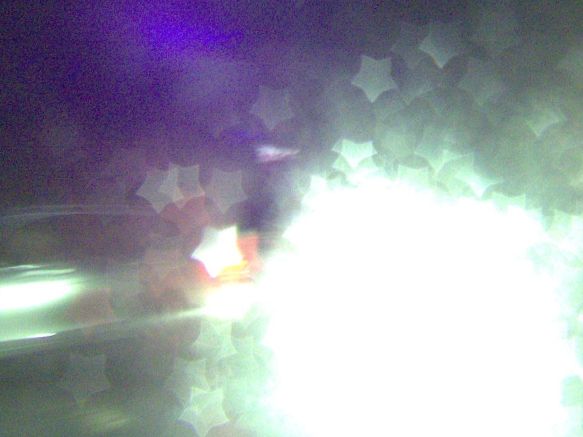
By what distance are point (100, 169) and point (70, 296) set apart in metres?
27.8

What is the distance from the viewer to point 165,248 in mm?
6256

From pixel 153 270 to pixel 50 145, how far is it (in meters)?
27.5

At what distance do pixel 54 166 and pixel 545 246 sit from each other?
98.1ft

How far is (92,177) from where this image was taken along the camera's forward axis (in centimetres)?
3166

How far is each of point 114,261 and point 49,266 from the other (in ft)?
2.06

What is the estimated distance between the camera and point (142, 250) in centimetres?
600

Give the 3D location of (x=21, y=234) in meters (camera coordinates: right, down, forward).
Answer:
(-2.44, 0.14, 5.65)

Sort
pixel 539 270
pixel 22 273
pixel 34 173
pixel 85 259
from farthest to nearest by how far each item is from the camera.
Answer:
1. pixel 34 173
2. pixel 85 259
3. pixel 22 273
4. pixel 539 270

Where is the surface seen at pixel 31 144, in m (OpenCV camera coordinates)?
(-13.34, -3.66, 31.91)

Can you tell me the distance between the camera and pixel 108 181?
105ft

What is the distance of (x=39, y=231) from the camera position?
17.5 feet

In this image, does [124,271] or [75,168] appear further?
[75,168]

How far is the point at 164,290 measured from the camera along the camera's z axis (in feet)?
19.9

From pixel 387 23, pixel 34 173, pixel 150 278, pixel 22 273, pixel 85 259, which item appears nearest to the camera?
pixel 387 23

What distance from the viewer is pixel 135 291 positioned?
589 cm

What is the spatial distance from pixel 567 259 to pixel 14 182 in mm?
30682

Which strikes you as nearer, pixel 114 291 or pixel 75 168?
pixel 114 291

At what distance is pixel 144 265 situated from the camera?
19.6 ft

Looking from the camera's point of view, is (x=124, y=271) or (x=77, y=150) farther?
(x=77, y=150)

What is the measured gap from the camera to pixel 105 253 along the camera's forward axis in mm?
5925

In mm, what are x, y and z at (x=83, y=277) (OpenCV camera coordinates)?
(-1859, 505, 5584)

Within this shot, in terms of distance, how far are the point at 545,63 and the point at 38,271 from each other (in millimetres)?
65305
